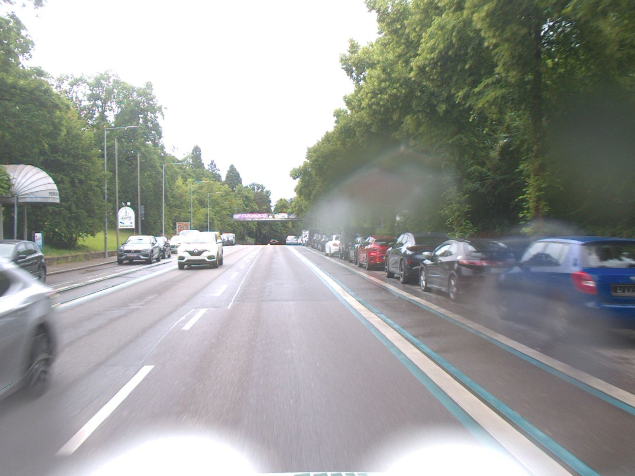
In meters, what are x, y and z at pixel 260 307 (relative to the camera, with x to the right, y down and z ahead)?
(-1.21, 1.42, 13.65)

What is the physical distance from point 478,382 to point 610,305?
3268mm

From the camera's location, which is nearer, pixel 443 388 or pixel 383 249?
pixel 443 388

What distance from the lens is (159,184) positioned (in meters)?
76.2

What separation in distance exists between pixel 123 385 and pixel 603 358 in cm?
582

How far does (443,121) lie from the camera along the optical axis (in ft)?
86.8

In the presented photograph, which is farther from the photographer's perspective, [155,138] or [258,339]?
[155,138]

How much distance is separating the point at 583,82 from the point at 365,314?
12.0 metres

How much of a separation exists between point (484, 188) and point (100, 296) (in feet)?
87.1

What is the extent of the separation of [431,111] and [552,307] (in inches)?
687

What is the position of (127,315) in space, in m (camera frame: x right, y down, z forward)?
(-3.70, 1.44, 12.44)

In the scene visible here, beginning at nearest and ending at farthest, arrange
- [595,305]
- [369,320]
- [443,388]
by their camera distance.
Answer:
[443,388], [595,305], [369,320]

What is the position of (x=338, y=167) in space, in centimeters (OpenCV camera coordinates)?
(160, -509, 4831)

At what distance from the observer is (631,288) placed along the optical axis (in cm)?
897

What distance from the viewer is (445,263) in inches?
629

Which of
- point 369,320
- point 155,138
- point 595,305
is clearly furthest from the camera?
point 155,138

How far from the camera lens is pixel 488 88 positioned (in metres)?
18.6

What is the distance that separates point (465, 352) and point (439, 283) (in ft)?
27.3

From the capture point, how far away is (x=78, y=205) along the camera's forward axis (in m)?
38.8

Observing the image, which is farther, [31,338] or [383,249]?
[383,249]

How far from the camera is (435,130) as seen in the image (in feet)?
85.1

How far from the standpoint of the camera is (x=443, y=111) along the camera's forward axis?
87.4ft

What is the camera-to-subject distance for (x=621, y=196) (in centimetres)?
2284
